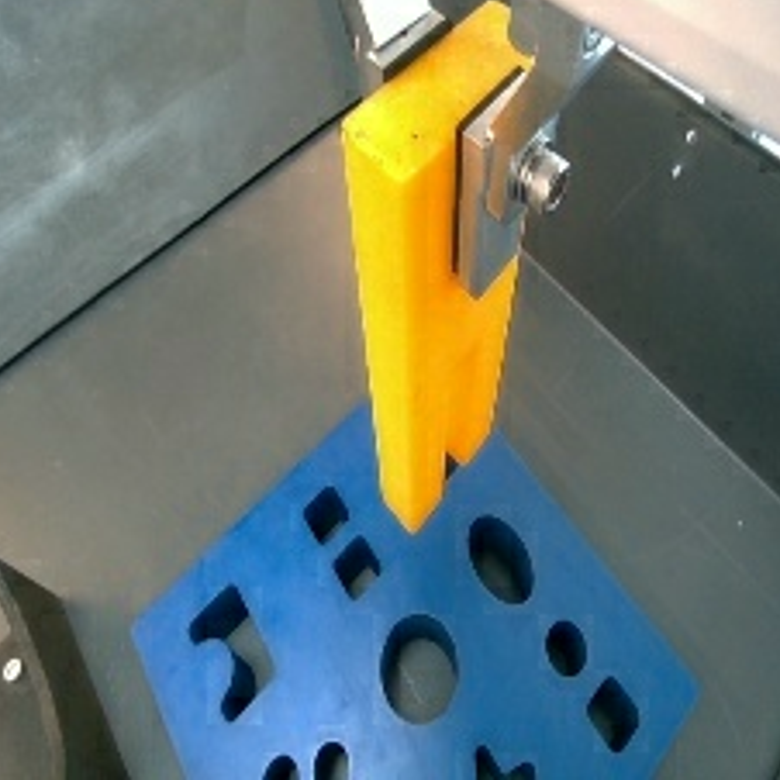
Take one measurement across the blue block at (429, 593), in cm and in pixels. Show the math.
Real size: about 27.2 cm
Edges: (163, 593), (626, 593)
Size in the image = 626 - 163 = 463 px
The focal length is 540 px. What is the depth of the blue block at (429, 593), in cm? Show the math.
Distance = focal length * real size / size in the image = 540 * 27.2 / 463 = 31.7 cm
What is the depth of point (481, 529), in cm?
34.6
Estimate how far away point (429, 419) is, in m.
0.184
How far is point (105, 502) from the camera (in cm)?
39.6
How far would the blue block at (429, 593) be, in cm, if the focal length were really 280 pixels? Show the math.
Distance = focal length * real size / size in the image = 280 * 27.2 / 463 = 16.4 cm
